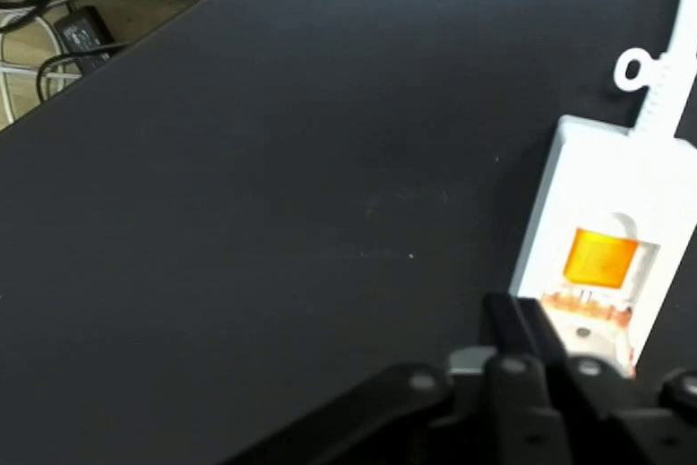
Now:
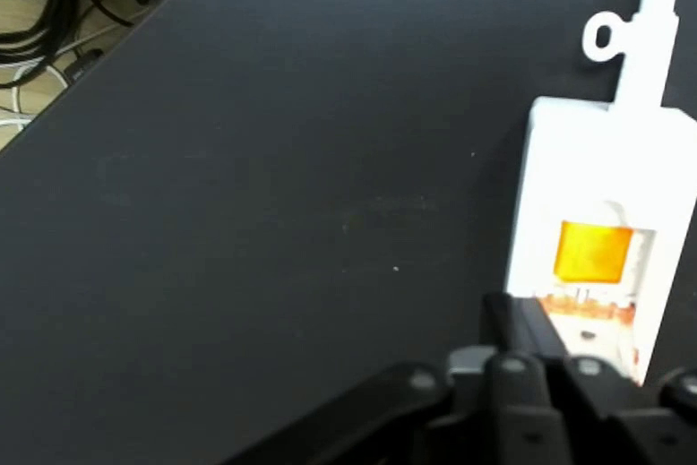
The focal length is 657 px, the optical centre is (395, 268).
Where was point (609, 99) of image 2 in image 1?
[629, 124]
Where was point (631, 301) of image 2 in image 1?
[628, 306]
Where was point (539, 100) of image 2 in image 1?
[565, 119]
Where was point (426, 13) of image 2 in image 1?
[473, 27]
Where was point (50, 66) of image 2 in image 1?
[40, 17]
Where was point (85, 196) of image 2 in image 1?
[121, 156]
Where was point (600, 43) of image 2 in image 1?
[629, 75]
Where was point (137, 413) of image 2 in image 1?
[139, 369]
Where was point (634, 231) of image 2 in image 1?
[639, 244]
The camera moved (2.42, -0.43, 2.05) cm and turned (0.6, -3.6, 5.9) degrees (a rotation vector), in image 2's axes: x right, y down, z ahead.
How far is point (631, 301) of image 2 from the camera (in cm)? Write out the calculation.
Match in image 1: (628, 306)
Lens distortion: small
With the camera's turn undone = (628, 306) rotated by (-0.6, 3.6, -5.9) degrees = (679, 287)
Shift in x = 679 − 631 = 48 px
Pixels from centre = 679 − 395 = 284 px
Depth = (focal length × move right − pixels from centre × move ahead) / shift = (657 × 2.42 − 284 × 2.05) / 48 = (1589.94 − 582.2) / 48 = 1007.74 / 48 = 21.0 cm
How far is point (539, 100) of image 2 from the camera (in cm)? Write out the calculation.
Match in image 1: (565, 119)
Lens distortion: small
With the camera's turn undone = (565, 119) rotated by (-0.6, 3.6, -5.9) degrees = (593, 105)
Shift in x = 593 − 539 = 54 px
Pixels from centre = 593 − 395 = 198 px
Depth = (focal length × move right − pixels from centre × move ahead) / shift = (657 × 2.42 − 198 × 2.05) / 54 = (1589.94 − 405.9) / 54 = 1184.04 / 54 = 21.9 cm
